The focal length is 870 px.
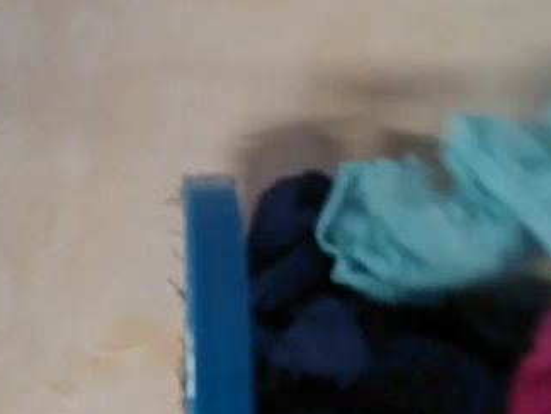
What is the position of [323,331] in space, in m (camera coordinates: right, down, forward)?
(0.008, 0.020, 0.138)

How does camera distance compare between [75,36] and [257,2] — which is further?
[75,36]

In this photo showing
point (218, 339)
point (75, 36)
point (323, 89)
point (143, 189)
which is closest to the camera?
point (218, 339)

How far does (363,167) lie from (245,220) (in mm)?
45

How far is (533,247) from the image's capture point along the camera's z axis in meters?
0.13

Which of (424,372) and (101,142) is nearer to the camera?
(424,372)

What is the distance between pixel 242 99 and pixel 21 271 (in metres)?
0.10

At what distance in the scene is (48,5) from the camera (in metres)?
0.25

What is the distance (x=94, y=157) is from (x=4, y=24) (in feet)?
0.24

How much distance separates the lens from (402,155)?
16.0 cm

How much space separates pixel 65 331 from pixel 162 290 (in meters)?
0.04

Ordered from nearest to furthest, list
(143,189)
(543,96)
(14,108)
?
1. (543,96)
2. (143,189)
3. (14,108)

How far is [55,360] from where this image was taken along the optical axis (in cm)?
23.0

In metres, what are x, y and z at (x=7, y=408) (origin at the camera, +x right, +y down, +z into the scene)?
(-0.079, 0.060, 0.245)

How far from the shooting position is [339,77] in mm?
172

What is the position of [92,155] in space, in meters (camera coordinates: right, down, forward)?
(-0.049, -0.014, 0.228)

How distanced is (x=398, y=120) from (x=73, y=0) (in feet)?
0.40

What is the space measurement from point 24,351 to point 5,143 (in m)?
0.07

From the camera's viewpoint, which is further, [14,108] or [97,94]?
[14,108]

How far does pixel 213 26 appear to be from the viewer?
200 mm

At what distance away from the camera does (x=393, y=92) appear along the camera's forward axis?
0.16m

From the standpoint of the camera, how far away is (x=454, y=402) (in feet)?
0.41

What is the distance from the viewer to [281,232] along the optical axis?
0.510ft
